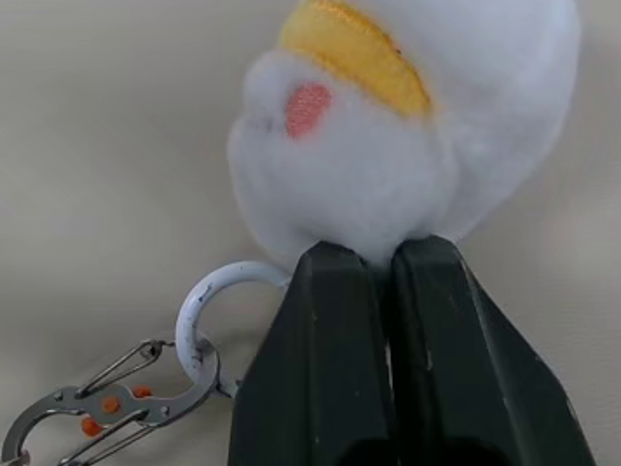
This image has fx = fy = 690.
Say the depth of pixel <241, 278>.
a) 0.025 meters
b) 0.117 meters
c) 0.054 meters
Answer: b
How far is pixel <30, 418> from me, looking through this camera?
a) 0.121 meters
b) 0.072 meters
Answer: a
What is the direct line distance between the white plush charm located at <426, 75> and pixel <293, 199>?
Answer: 0.023 meters
What's the depth of pixel <245, 121> in this frame?
a) 0.096 meters
b) 0.035 meters
c) 0.058 meters
Answer: a
How far is the white plush charm located at <426, 75> from me, looking through this camera?
a) 0.043 meters
b) 0.173 meters
c) 0.344 meters
d) 0.087 meters
Answer: d
What's the range from the camera to pixel <332, 217>?
a) 0.029 meters
b) 0.086 meters
c) 0.050 meters
d) 0.017 meters
Answer: b
For this image, determine the depth of pixel <293, 199>.
a) 0.053 meters
b) 0.089 meters
Answer: b
